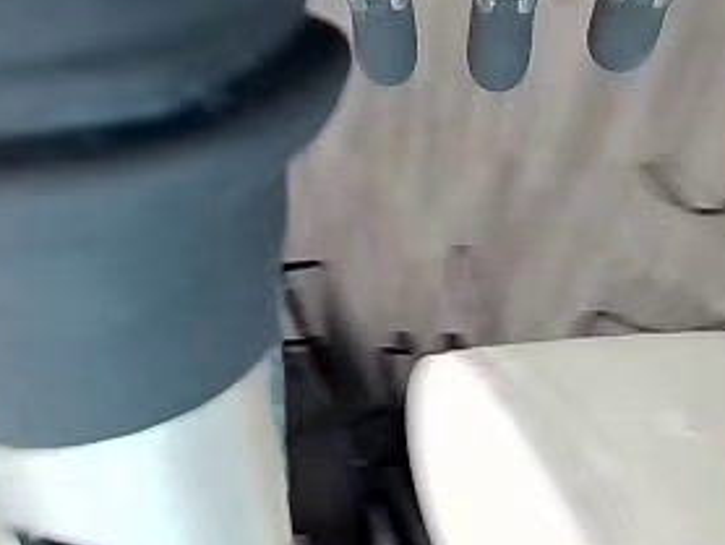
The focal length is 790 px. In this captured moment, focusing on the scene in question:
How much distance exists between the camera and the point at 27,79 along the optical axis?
2.06 inches

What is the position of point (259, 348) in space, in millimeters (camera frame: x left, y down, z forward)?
(10, 7, 83)

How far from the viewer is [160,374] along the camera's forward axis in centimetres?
7.4

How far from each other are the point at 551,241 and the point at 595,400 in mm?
671

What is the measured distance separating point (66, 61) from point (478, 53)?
0.14 m

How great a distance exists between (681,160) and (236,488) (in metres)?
1.01

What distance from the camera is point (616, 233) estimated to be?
1.19 m

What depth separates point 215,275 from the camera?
6.9 centimetres

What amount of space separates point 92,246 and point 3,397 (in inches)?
0.76

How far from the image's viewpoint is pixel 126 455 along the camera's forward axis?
0.260ft

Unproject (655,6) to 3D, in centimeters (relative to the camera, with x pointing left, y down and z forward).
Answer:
(-6.1, -5.6, 15.3)

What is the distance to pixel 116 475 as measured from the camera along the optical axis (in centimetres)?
8.1

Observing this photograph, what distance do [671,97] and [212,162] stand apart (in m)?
1.03

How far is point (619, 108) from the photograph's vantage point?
1086mm

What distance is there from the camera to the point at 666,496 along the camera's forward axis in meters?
0.67

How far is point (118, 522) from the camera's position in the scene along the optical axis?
8.6cm

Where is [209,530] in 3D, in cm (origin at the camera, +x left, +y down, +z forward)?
(1.7, 2.9, 9.8)
